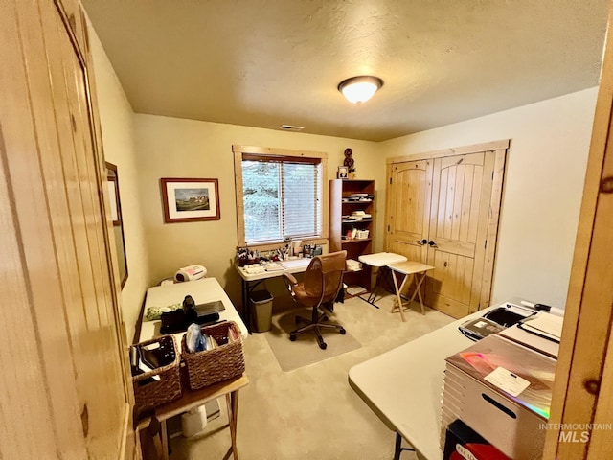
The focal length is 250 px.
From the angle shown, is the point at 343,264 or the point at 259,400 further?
the point at 343,264

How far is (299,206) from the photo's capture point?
362cm

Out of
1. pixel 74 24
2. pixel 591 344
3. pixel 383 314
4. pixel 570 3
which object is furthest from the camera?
pixel 383 314

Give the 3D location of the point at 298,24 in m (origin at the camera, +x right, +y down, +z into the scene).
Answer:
(-0.04, -1.02, 1.22)

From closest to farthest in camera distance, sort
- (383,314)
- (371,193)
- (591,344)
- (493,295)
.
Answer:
(591,344) → (493,295) → (383,314) → (371,193)

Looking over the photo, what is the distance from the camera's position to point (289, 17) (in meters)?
1.18

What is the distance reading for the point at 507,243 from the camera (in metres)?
2.61

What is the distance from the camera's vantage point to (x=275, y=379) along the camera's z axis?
2152 mm

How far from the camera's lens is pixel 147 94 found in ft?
6.62

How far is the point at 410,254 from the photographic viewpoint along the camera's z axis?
12.1 feet

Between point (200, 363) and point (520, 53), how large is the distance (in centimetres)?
244

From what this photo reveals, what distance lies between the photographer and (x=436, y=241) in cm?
331

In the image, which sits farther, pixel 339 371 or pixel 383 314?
pixel 383 314

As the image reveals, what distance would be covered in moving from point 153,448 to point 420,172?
12.5ft

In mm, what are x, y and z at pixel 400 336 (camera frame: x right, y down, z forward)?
(1054, 1193, 2756)

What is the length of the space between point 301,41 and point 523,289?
9.88 ft

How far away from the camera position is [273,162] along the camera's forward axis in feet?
10.9

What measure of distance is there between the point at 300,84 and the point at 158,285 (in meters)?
2.36

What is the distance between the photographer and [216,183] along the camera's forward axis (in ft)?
9.53

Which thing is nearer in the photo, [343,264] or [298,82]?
[298,82]

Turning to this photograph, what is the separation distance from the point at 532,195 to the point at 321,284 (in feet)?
7.32

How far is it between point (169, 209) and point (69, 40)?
7.96 ft

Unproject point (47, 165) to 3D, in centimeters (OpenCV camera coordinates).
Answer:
(-37, -9, 35)
